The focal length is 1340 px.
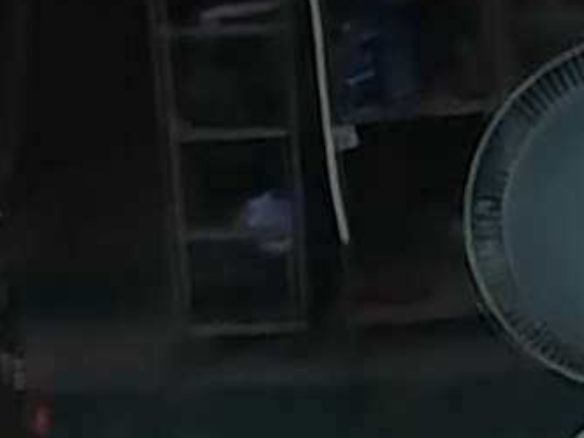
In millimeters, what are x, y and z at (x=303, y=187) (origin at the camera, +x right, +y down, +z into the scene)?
(24, -64, 2723)

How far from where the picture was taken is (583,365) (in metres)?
1.557

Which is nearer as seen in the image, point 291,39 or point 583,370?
point 583,370

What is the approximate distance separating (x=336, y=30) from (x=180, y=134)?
0.564 m

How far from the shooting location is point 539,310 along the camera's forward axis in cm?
151.0

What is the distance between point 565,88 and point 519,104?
5.8 cm

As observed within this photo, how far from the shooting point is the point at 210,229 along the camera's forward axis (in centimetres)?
286.0

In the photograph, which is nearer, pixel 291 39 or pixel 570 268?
pixel 570 268

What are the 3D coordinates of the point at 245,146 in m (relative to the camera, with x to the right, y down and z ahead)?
(-0.097, -0.151, 2.833)

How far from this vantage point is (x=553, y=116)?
4.627 ft

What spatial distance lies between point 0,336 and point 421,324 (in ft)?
5.913

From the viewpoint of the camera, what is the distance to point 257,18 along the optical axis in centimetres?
234.1

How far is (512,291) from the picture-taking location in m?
1.477

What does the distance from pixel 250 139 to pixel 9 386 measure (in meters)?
1.607

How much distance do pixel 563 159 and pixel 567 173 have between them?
0.022 metres

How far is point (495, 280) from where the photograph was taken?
1.472 meters

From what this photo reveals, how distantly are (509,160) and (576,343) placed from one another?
274 millimetres

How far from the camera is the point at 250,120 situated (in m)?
2.717

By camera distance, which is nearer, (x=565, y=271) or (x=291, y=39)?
(x=565, y=271)

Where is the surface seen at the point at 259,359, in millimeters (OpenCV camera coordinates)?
(-71, 309, 2955)

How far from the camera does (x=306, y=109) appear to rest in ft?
8.079
